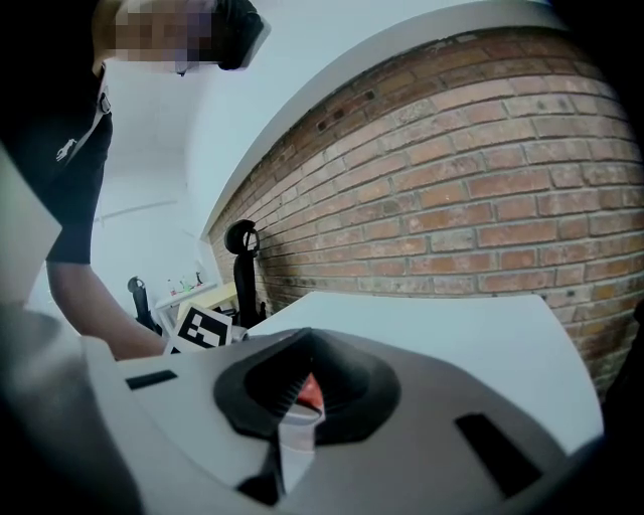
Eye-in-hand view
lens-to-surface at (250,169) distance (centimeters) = 69.2
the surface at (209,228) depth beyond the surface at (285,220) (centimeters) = 84.2
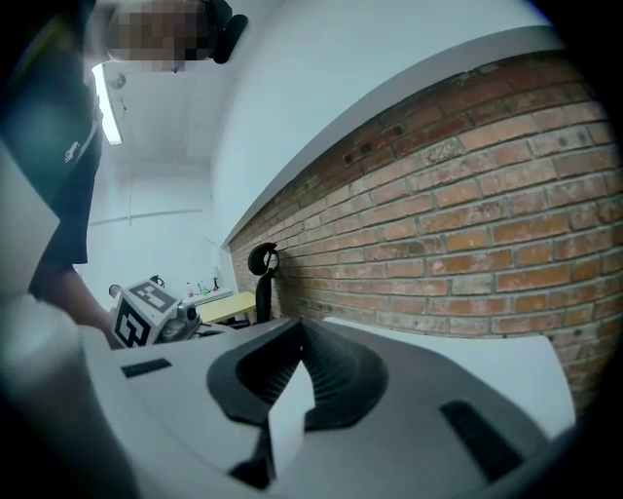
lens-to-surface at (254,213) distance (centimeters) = 103.0
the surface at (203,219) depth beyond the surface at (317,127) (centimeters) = 158.6
